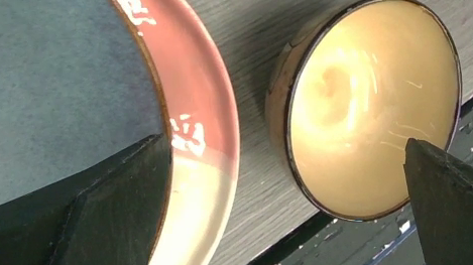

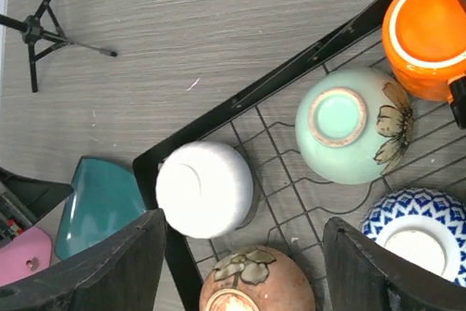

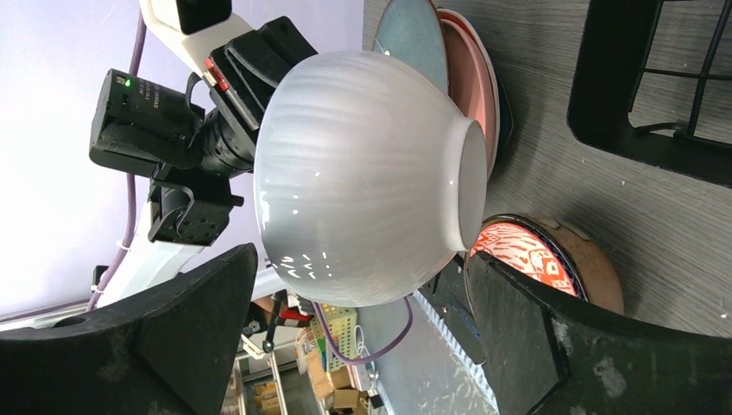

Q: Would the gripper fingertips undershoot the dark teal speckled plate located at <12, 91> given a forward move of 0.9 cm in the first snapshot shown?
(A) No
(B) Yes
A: B
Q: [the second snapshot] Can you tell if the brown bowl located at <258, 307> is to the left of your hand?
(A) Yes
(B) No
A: B
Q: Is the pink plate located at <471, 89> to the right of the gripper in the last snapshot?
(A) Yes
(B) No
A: A
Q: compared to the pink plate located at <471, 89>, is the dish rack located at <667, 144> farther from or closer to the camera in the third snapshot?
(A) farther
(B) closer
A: B
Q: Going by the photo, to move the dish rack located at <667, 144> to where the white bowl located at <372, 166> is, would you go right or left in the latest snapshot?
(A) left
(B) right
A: A
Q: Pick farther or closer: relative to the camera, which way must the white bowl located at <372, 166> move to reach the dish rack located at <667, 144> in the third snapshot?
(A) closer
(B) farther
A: B
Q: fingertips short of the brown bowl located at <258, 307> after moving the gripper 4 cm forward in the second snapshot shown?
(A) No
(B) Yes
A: B
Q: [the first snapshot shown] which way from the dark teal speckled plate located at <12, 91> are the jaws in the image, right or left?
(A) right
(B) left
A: A
